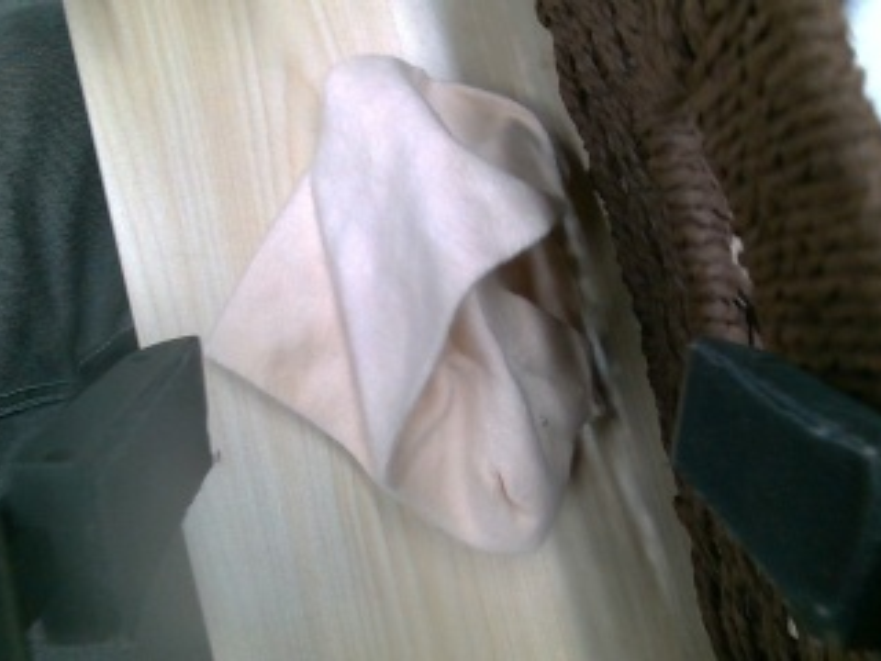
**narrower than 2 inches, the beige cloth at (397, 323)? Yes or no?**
No.

